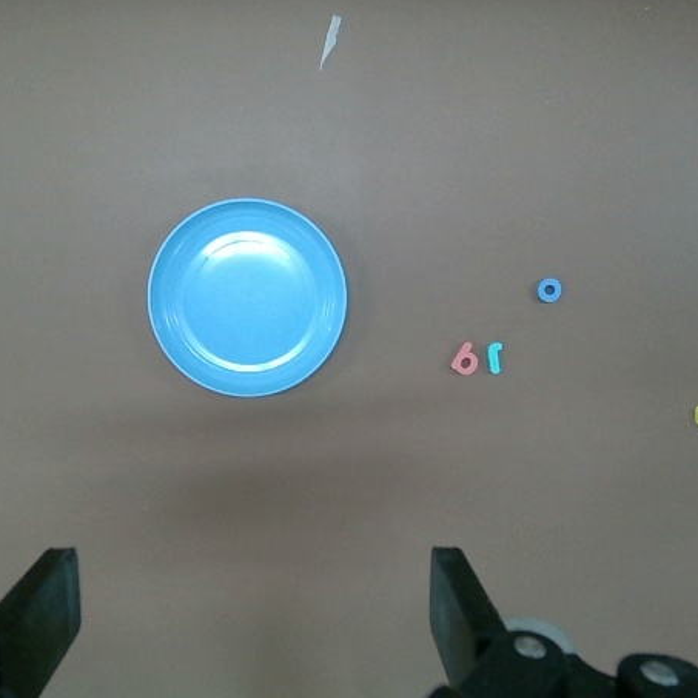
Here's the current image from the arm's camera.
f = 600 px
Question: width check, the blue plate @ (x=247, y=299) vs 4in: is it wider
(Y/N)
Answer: Y

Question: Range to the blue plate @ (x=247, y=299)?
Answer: 61.3cm

